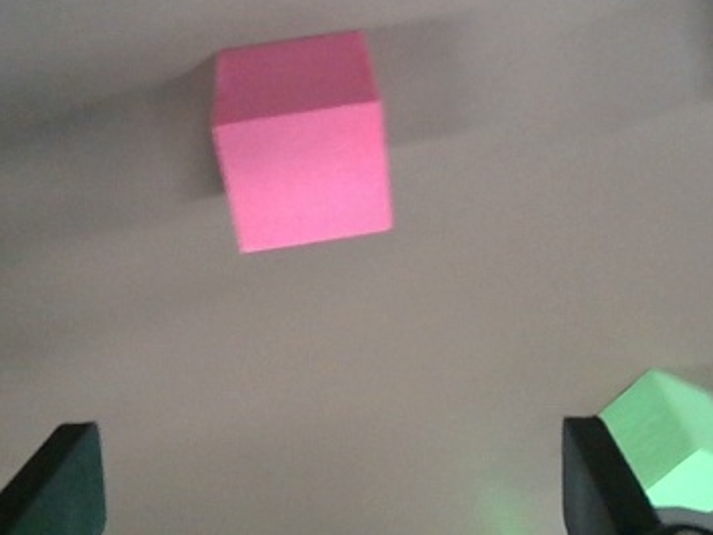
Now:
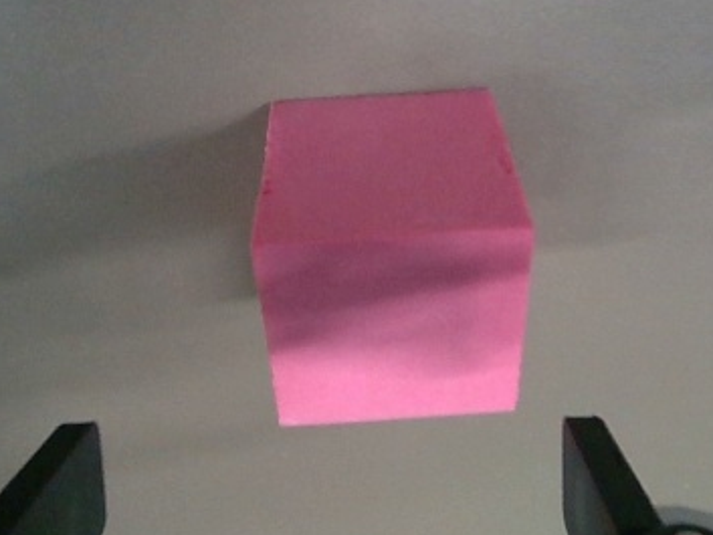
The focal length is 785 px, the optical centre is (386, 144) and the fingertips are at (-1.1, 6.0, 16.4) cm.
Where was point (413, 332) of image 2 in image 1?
[320, 175]
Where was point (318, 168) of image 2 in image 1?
[251, 82]
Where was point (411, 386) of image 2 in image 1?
[323, 214]
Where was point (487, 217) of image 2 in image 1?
[358, 97]
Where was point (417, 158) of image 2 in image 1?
[314, 72]
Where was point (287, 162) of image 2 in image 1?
[231, 82]
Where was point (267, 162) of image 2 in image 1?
[218, 84]
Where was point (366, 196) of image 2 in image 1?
[282, 95]
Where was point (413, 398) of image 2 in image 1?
[326, 223]
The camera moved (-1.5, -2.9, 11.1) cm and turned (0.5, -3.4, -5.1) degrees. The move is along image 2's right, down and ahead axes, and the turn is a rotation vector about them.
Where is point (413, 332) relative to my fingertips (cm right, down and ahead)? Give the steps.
In image 1: (320, 175)
Lens distortion: small
With the camera's turn undone = (320, 175) rotated by (-0.5, 3.4, 5.1) degrees = (364, 178)
Disparity in y = 178 − 332 = -154 px
Pixels from centre = 178 − 144 = 34 px
Depth = (focal length × move down − pixels from centre × move ahead) ÷ disparity = (785 × (-2.9) − 34 × 11.1) ÷ (-154) = (-2276.5 − 377.4) ÷ (-154) = -2653.9 ÷ (-154) = 17.2 cm
Right of the camera = (x − centre x) × depth ÷ focal length = (413 − 386) × 17.2 ÷ 785 = 0.6 cm
Down from the camera = (y − centre y) × depth ÷ focal length = (332 − 144) × 17.2 ÷ 785 = 4.1 cm
From the fingertips = (right, down, depth) − fingertips = (0.6, 4.1, 17.2) − (-1.1, 6.0, 16.4) = (1.7, -1.9, 0.8) cm
Is that point where the fingertips would close? maybe
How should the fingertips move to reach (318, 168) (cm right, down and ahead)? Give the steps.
In image 1: (251, 82)
Lens distortion: small
With the camera's turn undone = (251, 82) rotated by (-0.5, 3.4, 5.1) degrees = (304, 80)
Disparity in y = 80 − 168 = -88 px
Pixels from centre = 80 − 144 = -64 px
Depth = (focal length × move down − pixels from centre × move ahead) ÷ disparity = (785 × (-2.9) − (-64) × 11.1) ÷ (-88) = (-2276.5 − (-710.4)) ÷ (-88) = -1566.1 ÷ (-88) = 17.8 cm
Right of the camera = (x − centre x) × depth ÷ focal length = (318 − 386) × 17.8 ÷ 785 = -1.5 cm
Down from the camera = (y − centre y) × depth ÷ focal length = (168 − 144) × 17.8 ÷ 785 = 0.5 cm
From the fingertips = (right, down, depth) − fingertips = (-1.5, 0.5, 17.8) − (-1.1, 6.0, 16.4) = (-0.4, -5.5, 1.4) cm
Is that point where the fingertips would close? no
